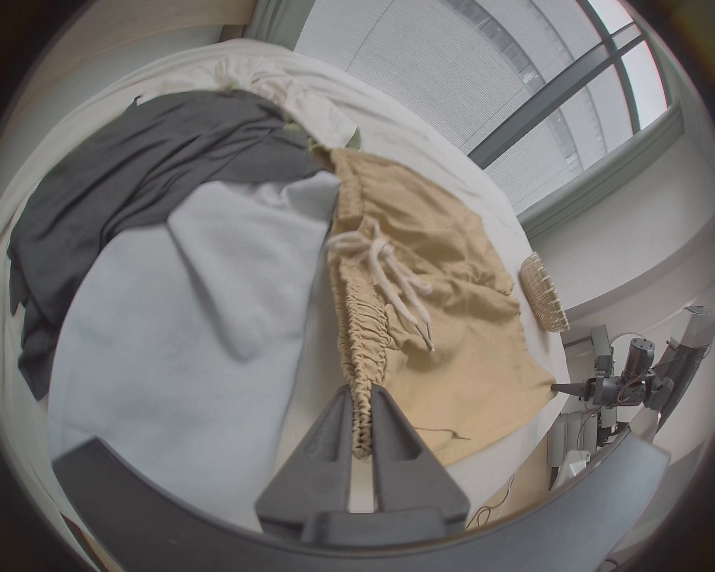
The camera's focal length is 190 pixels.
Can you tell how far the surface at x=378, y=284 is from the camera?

5.1 in, roughly.

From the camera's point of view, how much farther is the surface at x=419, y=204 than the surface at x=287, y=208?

The surface at x=419, y=204 sits 3.2 in further back.

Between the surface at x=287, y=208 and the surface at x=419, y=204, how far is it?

Close to 6.9 in.

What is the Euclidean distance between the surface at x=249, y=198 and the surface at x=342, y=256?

Roughly 3.6 in in a straight line.

